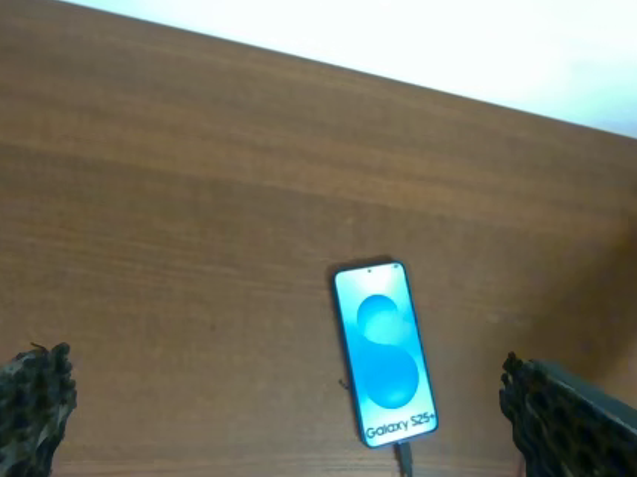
What's the range from the camera to the phone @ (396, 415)?
A: 43.2 centimetres
B: 16.6 centimetres
C: 26.8 centimetres
A: 43.2 centimetres
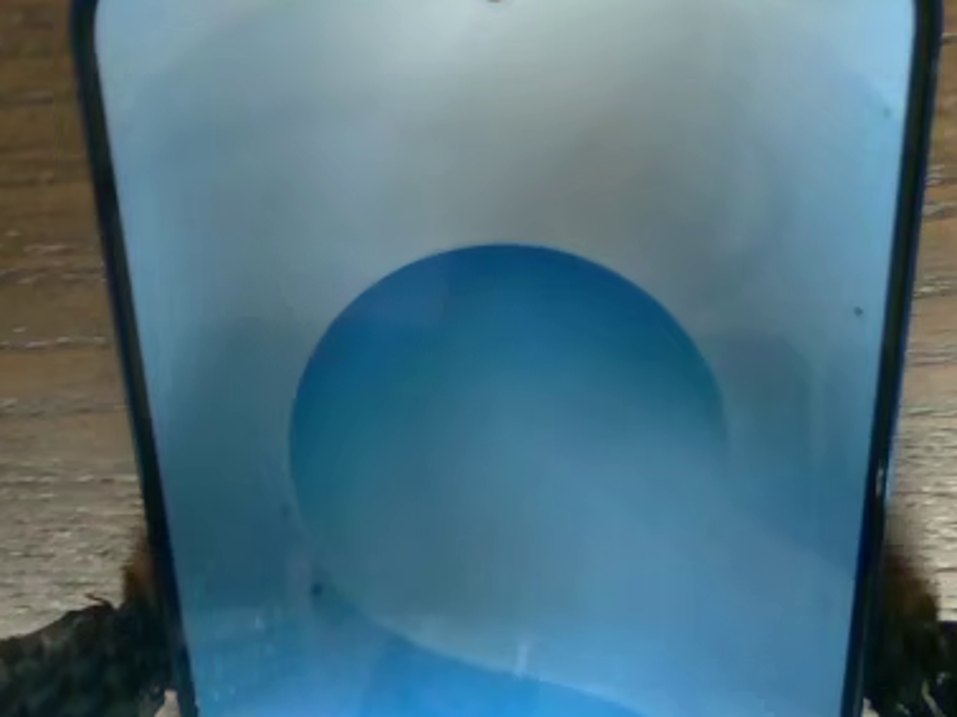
What's the range from the camera to the phone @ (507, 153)?
A: 5.5 centimetres
B: 7.7 centimetres
B: 7.7 centimetres
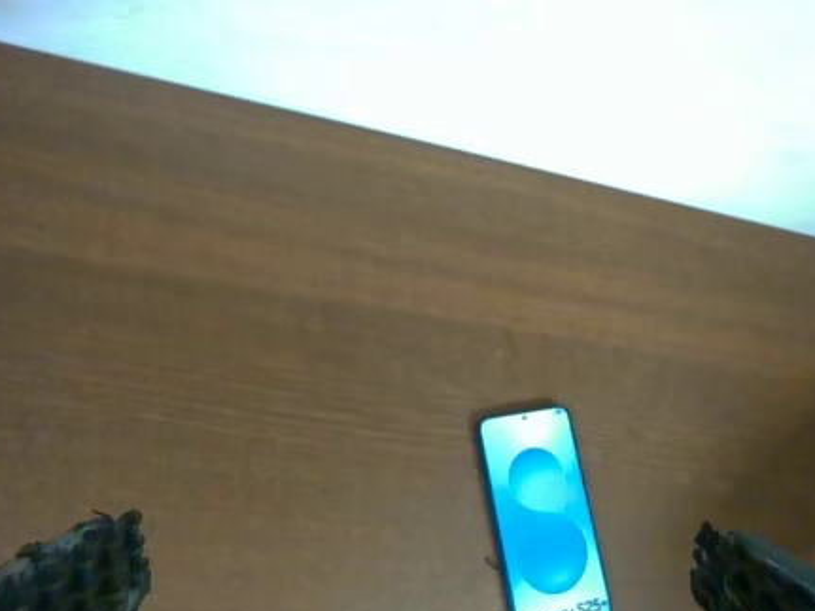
What's the range from the camera to the phone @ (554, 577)?
A: 43.6 centimetres
B: 29.9 centimetres
A: 43.6 centimetres
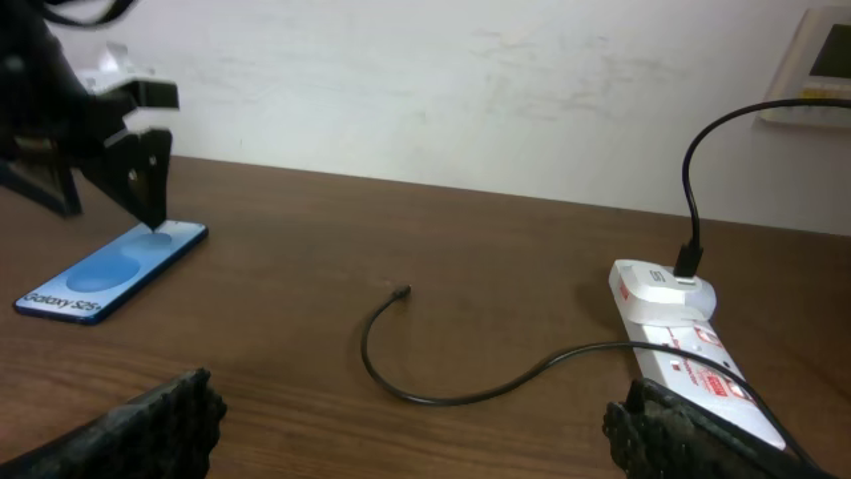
What's the range from the camera to the phone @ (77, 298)?
A: 7.9 centimetres
B: 16.7 centimetres
C: 35.0 centimetres
D: 3.8 centimetres
C: 35.0 centimetres
